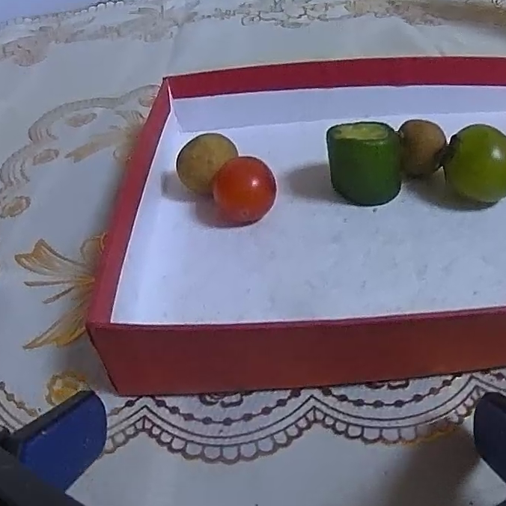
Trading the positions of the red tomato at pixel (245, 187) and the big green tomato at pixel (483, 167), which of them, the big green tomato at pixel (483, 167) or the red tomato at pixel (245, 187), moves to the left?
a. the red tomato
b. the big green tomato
b
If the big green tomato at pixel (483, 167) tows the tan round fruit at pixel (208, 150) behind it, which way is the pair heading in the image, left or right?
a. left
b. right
b
